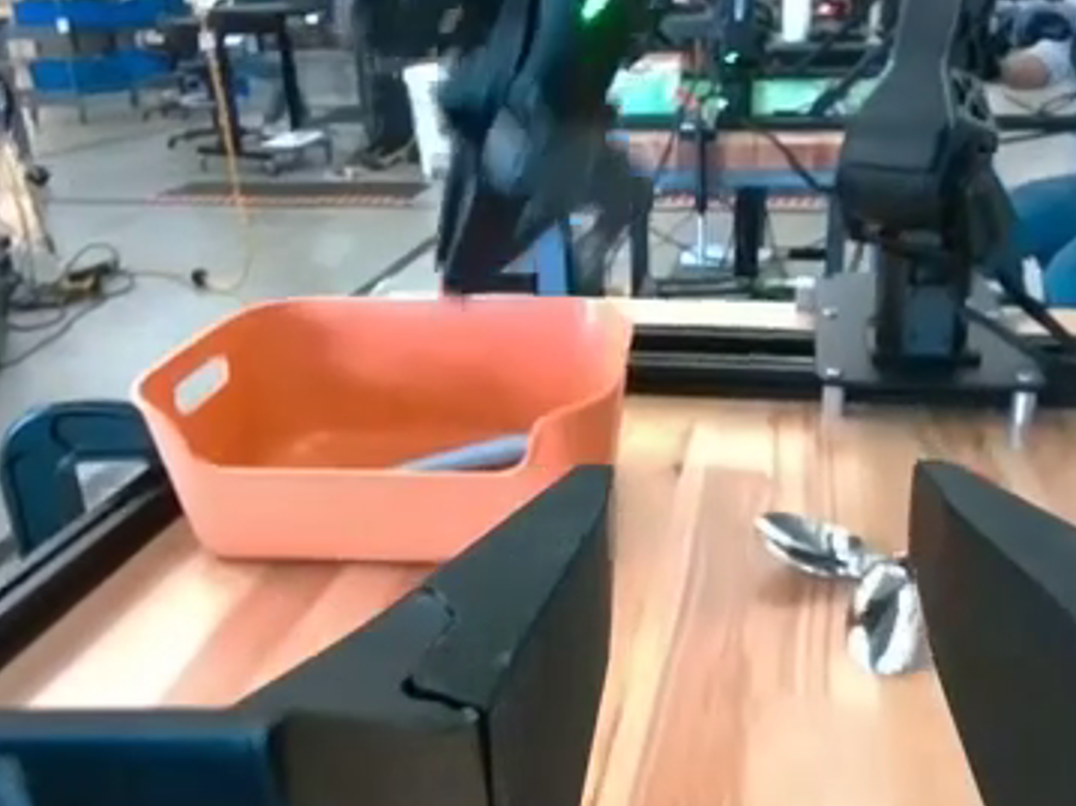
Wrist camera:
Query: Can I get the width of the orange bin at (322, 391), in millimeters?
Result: 188
